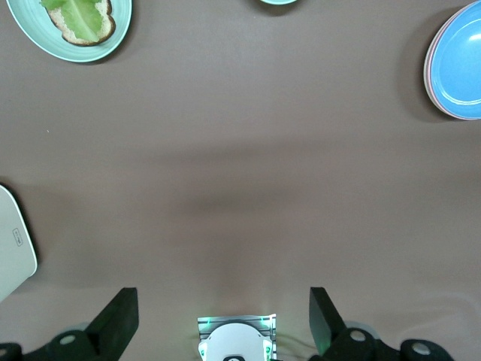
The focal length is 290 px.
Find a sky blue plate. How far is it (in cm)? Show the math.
Location: (456, 56)
Opposite edges: (455, 18), (455, 116)
Apparent span = 116 - 18 = 98 px
Real span ≈ 16.7 cm
Depth = focal length * real span / apparent span = 290 * 16.7 / 98 = 49.4 cm
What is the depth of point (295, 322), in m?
0.728
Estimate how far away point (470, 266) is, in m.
0.683
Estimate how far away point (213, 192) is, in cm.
60.7
